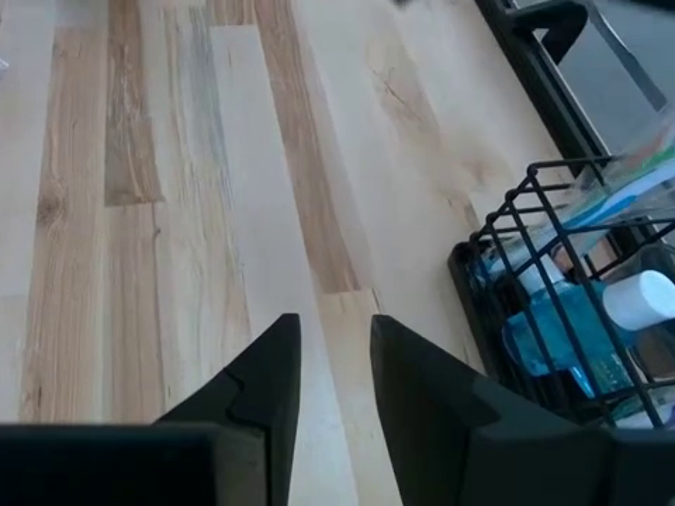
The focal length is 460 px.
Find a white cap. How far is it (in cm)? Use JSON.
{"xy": [644, 300], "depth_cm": 19.9}
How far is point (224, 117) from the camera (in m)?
0.36
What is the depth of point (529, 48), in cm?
41.0
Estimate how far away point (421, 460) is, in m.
0.07
